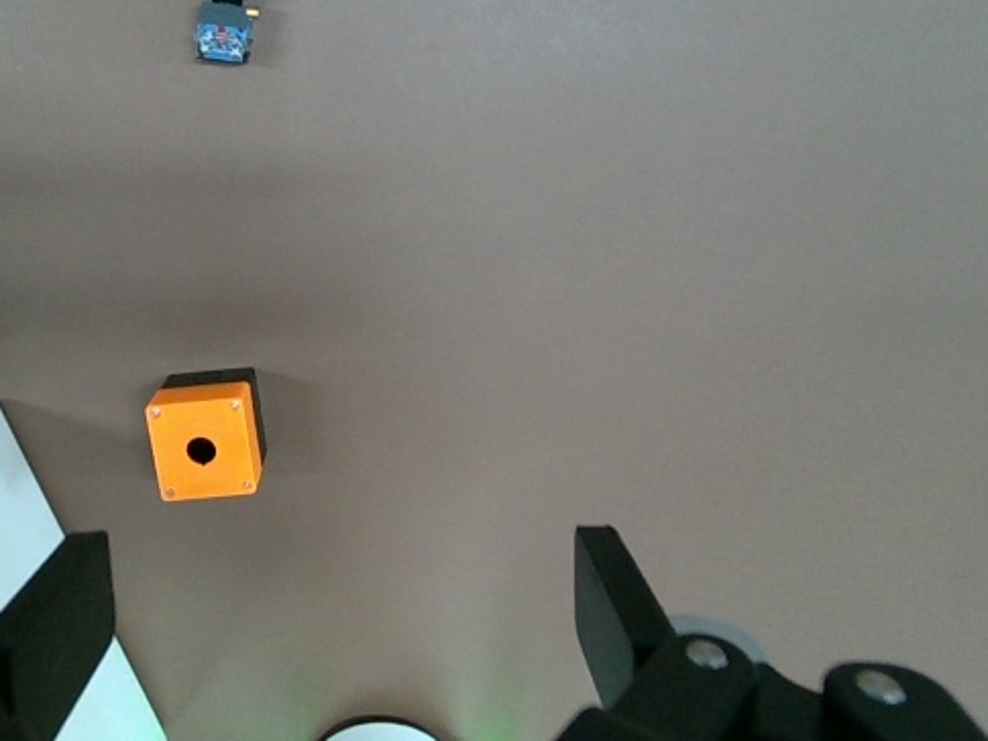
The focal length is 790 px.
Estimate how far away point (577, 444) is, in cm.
65.6
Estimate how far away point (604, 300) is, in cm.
62.8
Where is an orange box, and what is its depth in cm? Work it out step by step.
Location: (202, 416)
Endpoints: (199, 374), (213, 497)
Apparent size = sqrt((213 - 199)^2 + (497 - 374)^2) = 124 px
Physical size ≈ 9.5 cm
Distance from the camera = focal length * physical size / apparent size = 790 * 9.5 / 124 = 60.5 cm
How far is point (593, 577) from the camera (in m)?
0.13
